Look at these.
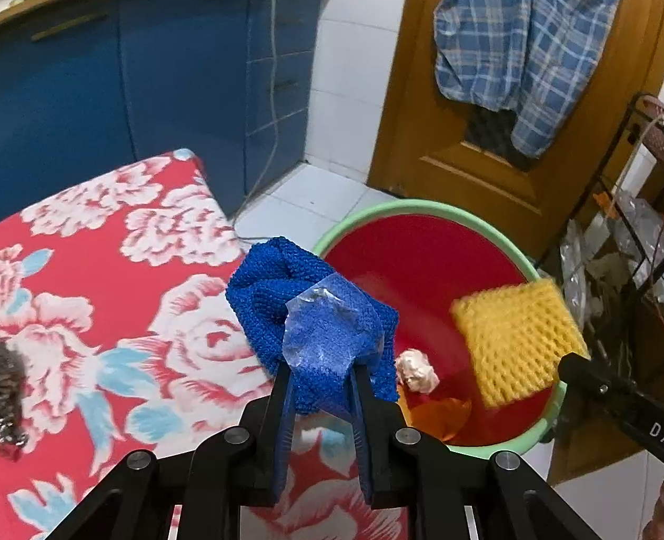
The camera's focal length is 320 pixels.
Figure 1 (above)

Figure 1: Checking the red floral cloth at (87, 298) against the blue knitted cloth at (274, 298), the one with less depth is the blue knitted cloth.
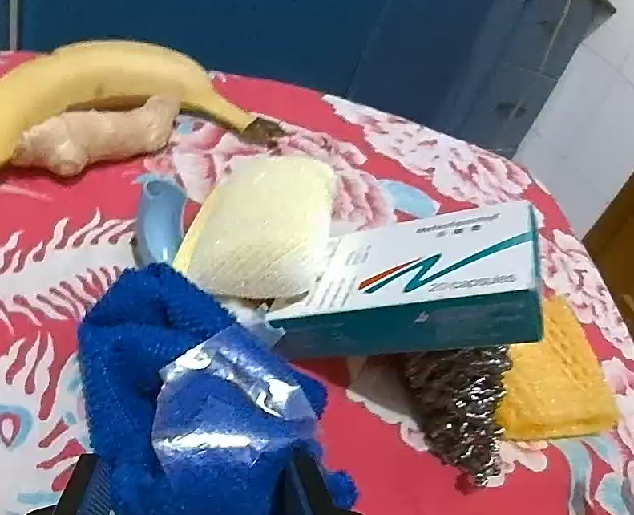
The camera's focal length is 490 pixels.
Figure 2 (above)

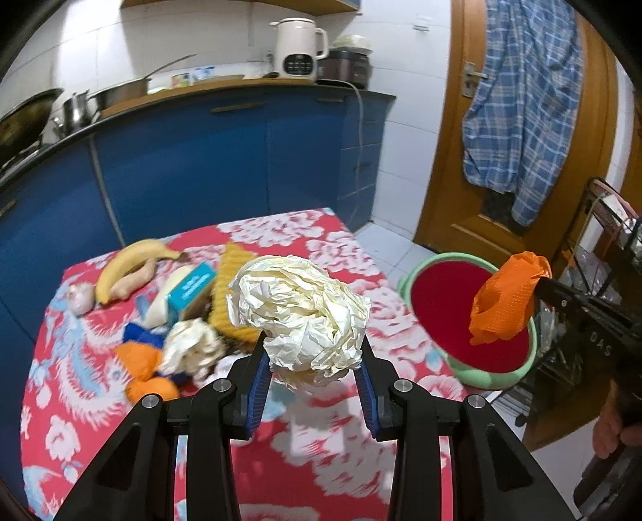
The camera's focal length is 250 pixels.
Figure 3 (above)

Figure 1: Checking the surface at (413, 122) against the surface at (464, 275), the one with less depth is the surface at (464, 275).
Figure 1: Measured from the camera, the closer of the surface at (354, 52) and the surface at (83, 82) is the surface at (83, 82).
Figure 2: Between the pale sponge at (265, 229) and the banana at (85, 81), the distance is 13.9 centimeters.
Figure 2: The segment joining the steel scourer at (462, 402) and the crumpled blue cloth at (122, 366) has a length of 11.1 centimeters.
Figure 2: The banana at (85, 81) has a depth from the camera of 22.2 centimeters.
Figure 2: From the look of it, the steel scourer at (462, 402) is 16.0 centimeters from the camera.
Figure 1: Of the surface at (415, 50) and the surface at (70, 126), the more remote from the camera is the surface at (415, 50).
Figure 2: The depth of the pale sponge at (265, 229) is 16.4 centimeters.
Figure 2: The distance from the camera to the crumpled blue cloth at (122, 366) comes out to 12.1 centimeters.
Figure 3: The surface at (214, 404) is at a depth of 6.6 centimeters.
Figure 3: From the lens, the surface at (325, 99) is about 70.8 centimeters away.
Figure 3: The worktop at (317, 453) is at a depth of 16.3 centimeters.
